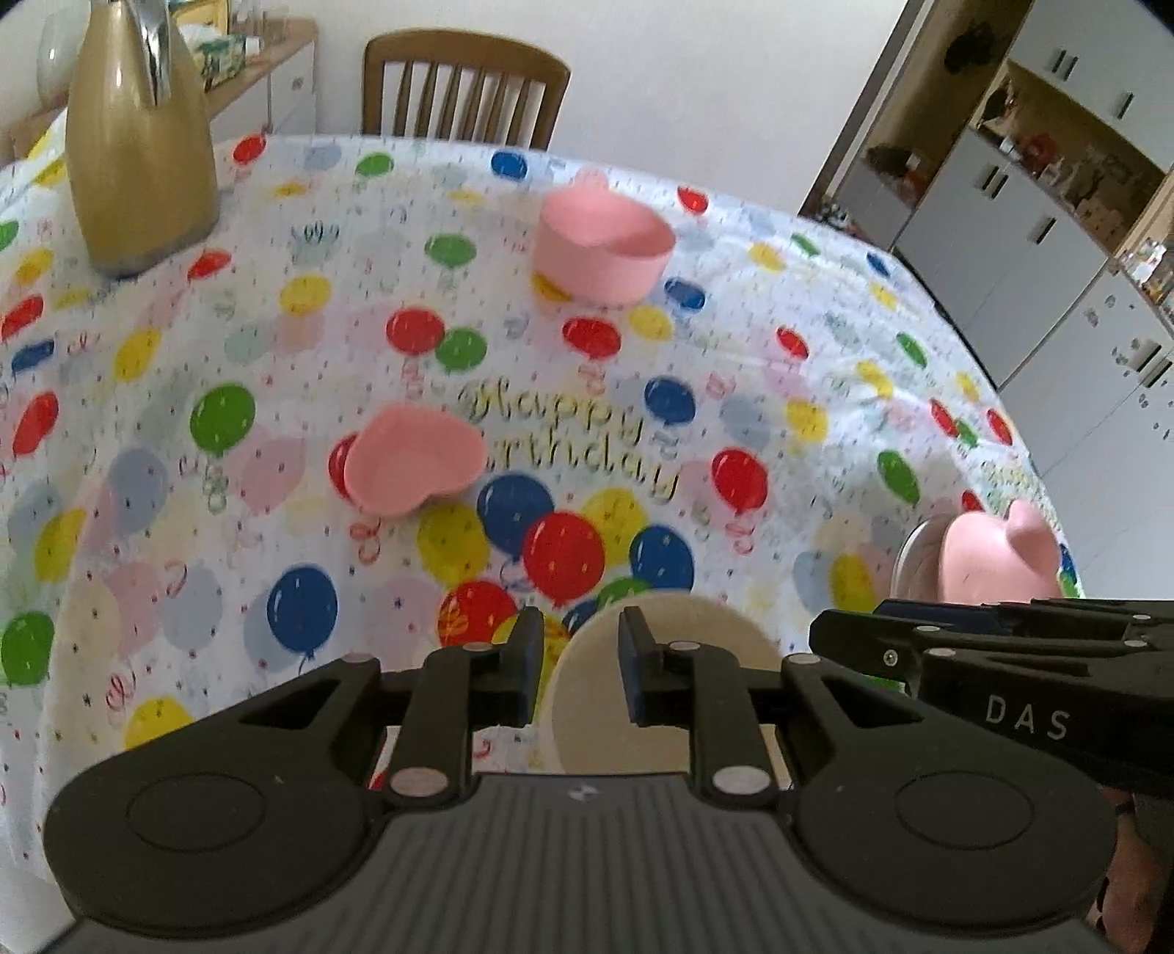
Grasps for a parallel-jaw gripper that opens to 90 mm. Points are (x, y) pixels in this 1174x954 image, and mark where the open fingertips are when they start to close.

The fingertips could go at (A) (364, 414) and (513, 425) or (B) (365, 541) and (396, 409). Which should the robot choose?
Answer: B

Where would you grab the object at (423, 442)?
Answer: [[336, 476], [496, 473]]

